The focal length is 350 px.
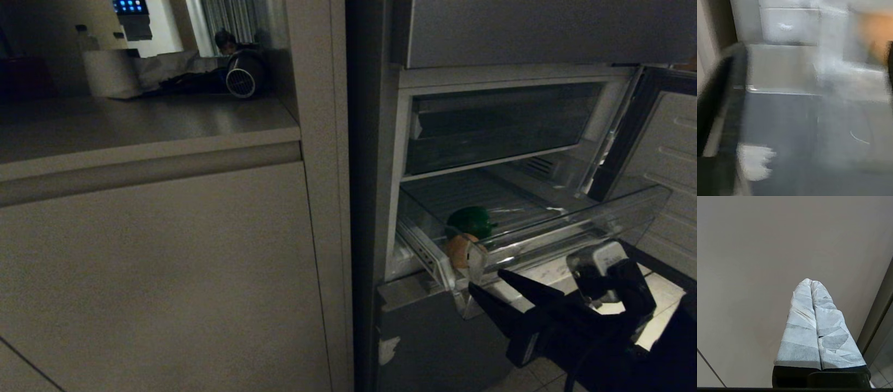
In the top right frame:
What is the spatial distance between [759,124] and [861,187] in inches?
6.30

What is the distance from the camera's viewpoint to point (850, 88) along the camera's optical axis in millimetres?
295

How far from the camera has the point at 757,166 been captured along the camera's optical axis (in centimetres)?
40.0

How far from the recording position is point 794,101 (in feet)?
0.990

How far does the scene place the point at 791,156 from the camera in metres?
0.375

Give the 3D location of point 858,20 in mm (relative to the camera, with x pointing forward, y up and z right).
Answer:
(302, 69, 56)

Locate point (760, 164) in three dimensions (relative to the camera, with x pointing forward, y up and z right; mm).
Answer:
(397, -74, -40)

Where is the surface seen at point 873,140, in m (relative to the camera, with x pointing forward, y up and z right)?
(0.338, -0.039, 0.074)

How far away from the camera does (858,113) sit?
0.305 meters

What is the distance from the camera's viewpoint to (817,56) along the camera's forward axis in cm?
31.7

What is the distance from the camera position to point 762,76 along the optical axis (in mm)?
306

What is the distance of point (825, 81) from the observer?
11.88 inches

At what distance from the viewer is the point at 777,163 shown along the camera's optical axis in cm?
38.9
